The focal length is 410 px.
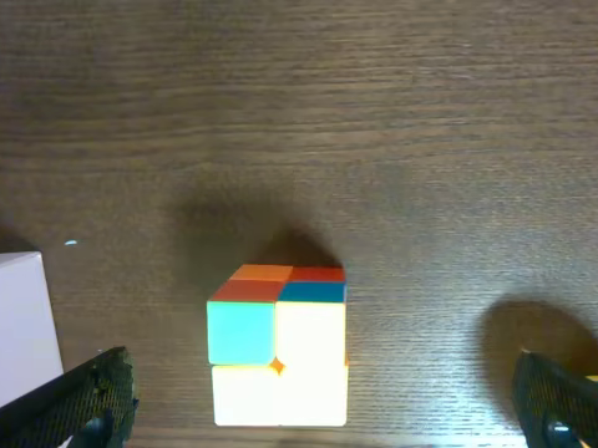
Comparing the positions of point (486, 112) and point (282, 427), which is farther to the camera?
point (282, 427)

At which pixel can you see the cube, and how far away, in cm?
(282, 342), 14.7 cm

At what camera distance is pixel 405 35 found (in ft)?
0.570

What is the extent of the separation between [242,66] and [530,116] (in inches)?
5.18

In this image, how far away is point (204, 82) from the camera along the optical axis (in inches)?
7.28

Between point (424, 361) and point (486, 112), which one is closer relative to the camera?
point (486, 112)

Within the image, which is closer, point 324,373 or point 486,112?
point 324,373

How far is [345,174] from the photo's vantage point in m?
0.186

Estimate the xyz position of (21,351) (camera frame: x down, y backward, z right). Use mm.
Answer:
(56, -186, -121)

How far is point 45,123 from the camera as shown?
19.4 centimetres

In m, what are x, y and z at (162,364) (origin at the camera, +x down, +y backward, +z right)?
(0.071, -0.209, -0.068)

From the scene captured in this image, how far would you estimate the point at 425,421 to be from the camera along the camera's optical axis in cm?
20.2

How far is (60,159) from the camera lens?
0.645 ft

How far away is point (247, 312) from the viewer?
146 mm

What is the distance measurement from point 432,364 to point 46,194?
0.670ft

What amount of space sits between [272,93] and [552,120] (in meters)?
0.127

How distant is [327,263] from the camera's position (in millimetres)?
193

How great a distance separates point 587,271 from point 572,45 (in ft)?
0.344
